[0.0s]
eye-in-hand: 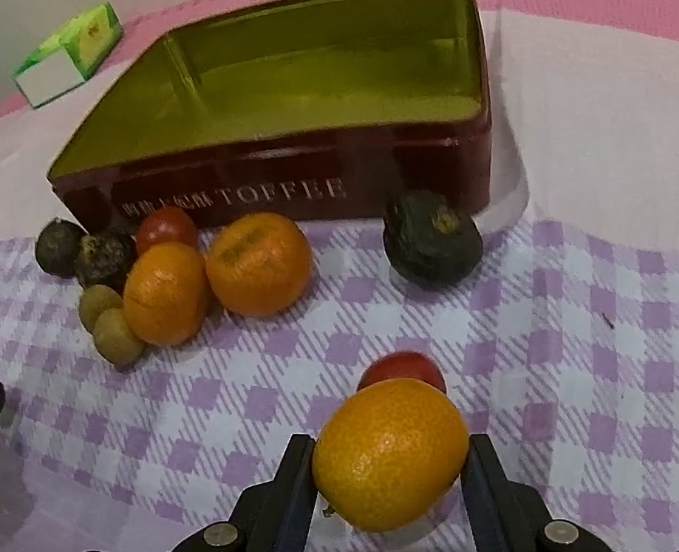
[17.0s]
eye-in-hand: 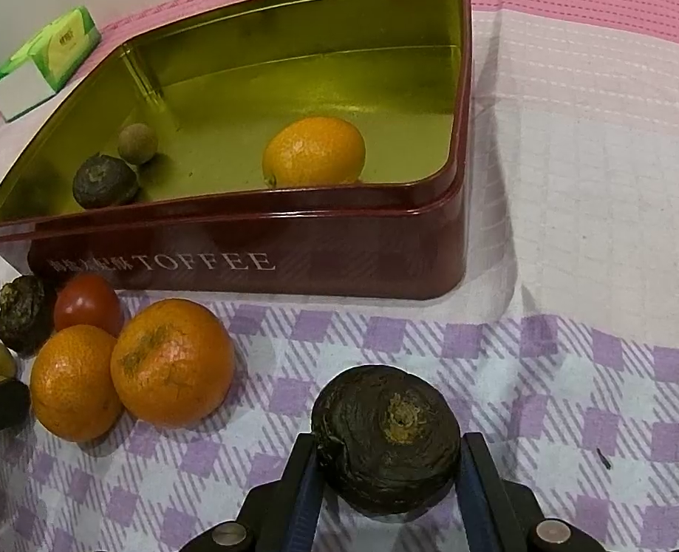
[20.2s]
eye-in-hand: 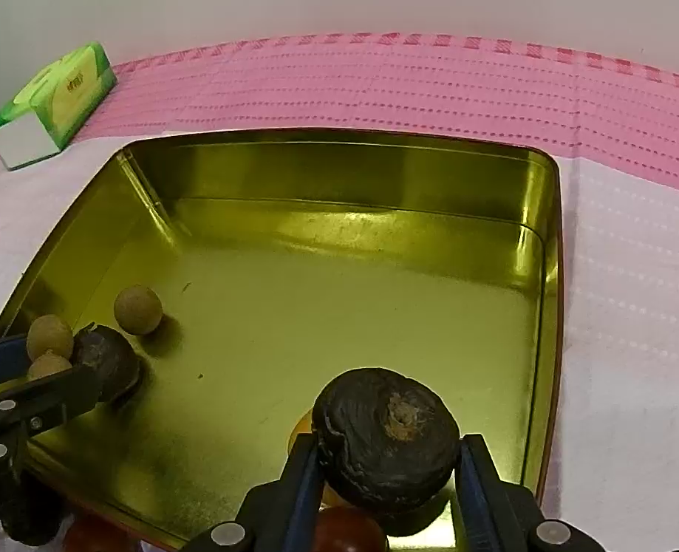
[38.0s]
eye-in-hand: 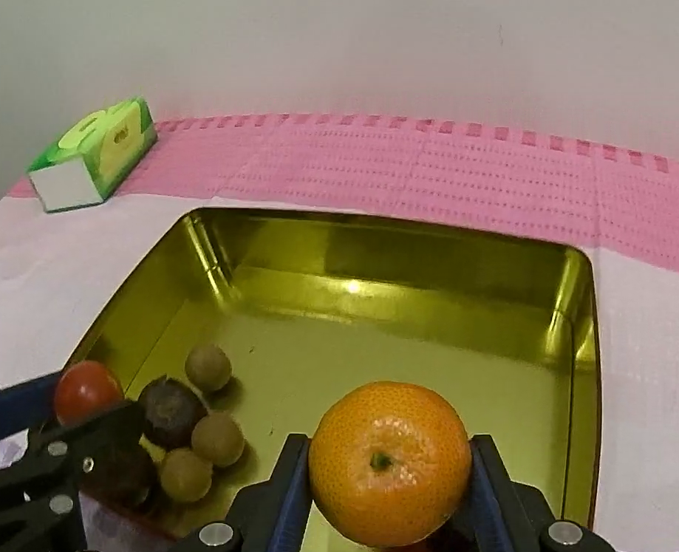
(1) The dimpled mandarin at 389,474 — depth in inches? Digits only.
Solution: 3.6
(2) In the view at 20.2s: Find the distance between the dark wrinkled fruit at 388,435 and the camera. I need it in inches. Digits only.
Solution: 4.2
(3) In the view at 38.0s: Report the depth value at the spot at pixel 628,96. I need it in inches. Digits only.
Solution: 12.7
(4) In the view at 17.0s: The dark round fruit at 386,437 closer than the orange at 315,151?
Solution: yes
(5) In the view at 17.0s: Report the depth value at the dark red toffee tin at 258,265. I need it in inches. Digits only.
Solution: 6.1
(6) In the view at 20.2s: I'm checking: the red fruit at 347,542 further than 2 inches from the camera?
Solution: yes
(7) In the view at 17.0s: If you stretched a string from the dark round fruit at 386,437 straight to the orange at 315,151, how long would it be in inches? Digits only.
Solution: 4.2
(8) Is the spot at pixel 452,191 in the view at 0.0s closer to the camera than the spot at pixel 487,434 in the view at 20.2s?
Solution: no
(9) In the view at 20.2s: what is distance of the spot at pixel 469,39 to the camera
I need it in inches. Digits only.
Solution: 13.5
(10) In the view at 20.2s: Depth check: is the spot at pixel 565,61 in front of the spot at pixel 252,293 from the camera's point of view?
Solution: no
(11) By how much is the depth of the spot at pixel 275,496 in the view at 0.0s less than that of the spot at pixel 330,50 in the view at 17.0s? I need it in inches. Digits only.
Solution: 7.1
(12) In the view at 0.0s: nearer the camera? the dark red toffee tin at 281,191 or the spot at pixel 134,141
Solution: dark red toffee tin at 281,191
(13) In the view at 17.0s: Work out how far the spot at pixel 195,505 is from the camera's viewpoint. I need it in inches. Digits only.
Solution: 5.1
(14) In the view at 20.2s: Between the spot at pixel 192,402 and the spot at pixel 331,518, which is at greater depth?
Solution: spot at pixel 192,402
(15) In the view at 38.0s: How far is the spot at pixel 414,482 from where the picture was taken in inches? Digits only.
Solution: 3.6
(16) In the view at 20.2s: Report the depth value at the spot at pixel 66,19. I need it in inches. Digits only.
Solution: 17.9
